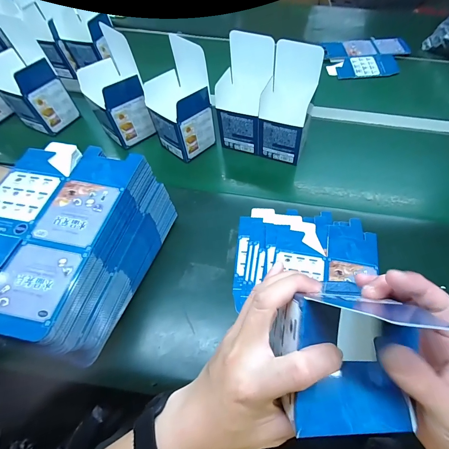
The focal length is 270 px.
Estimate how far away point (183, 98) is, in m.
0.45
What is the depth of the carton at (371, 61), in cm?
74.8
